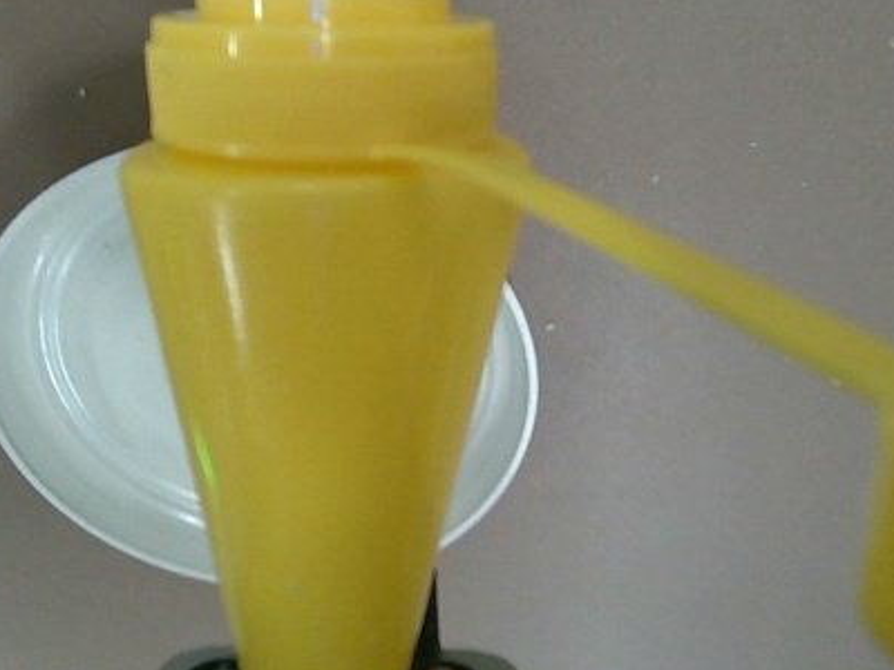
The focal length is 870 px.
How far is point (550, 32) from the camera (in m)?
0.266
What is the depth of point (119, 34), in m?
0.267
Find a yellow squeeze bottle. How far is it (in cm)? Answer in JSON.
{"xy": [327, 275], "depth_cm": 8.5}
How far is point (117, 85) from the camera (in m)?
0.275
